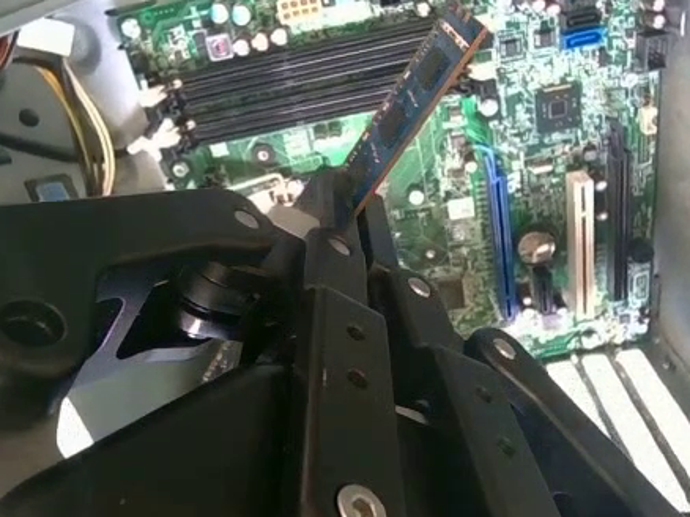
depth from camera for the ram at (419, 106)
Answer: I'd estimate 14 cm.
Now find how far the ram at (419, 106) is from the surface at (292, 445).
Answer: Somewhere around 9 cm.
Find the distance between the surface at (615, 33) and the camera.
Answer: 28 cm, roughly.
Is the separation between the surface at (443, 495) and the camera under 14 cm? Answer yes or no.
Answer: Yes.
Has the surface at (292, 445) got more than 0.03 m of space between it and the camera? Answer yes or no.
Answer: Yes.
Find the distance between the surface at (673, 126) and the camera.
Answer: Around 30 cm.
